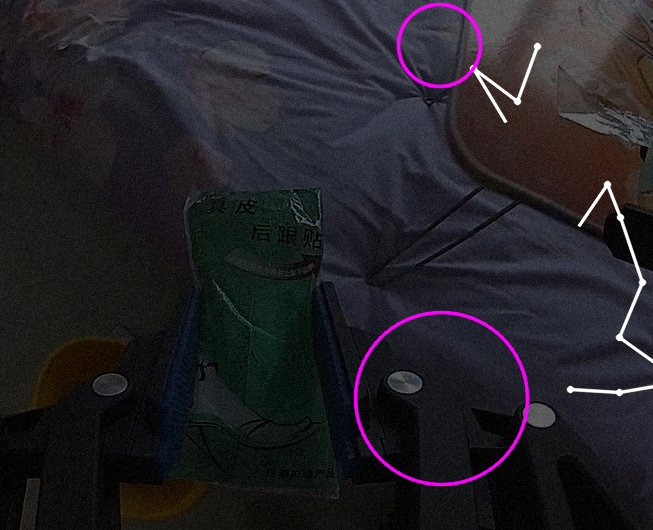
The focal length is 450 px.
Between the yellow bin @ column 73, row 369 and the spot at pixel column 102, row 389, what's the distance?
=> 51.7 centimetres
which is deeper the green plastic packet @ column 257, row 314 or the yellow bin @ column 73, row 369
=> the yellow bin
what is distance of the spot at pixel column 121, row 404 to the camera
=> 7.4 centimetres
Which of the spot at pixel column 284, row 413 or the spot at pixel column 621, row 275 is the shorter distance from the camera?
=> the spot at pixel column 284, row 413
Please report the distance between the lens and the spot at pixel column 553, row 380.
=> 42.9 centimetres
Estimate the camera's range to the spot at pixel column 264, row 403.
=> 11.4 centimetres
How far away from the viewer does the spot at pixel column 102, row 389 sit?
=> 7.5 centimetres
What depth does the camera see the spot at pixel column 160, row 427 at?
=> 7.4 centimetres
